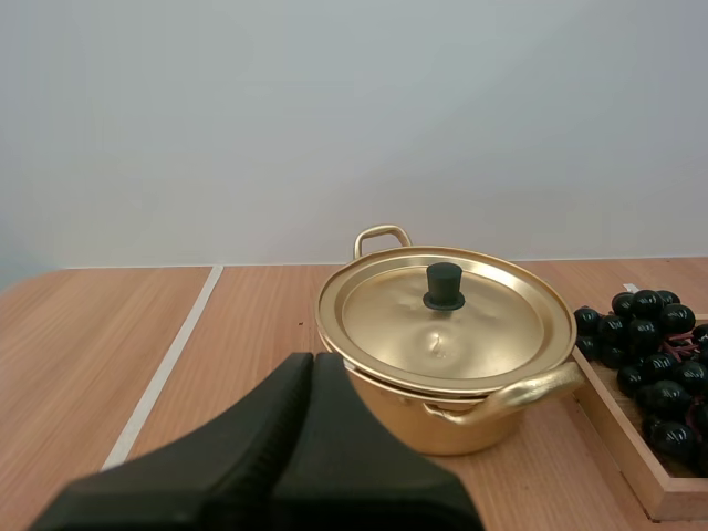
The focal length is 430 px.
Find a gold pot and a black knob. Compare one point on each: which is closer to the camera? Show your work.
Gold pot: pixel (437, 418), depth: about 23.6 cm
Black knob: pixel (444, 285), depth: about 27.9 cm
Compare the depths: 23.6 < 27.9
Closer to the camera: gold pot
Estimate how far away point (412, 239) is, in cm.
49.4
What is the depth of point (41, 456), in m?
0.28
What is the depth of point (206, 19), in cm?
37.9
